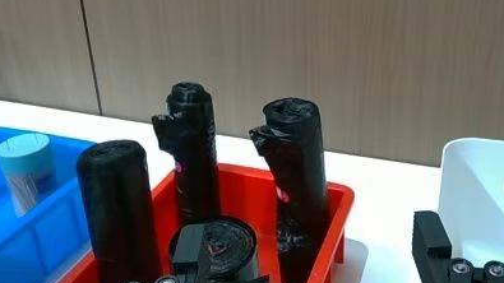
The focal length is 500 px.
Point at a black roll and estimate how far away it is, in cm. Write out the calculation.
Position in the image: (112, 170)
Endpoints: (92, 248), (156, 239)
Size in pixels = sqrt((156 - 92)**2 + (248 - 239)**2) = 65 px
Physical size ~ 4.3 cm
Depth = focal length * physical size / size in pixels = 500 * 4.3 / 65 = 33.1 cm
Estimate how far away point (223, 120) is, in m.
0.699
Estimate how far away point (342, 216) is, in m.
0.423
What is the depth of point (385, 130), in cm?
63.2
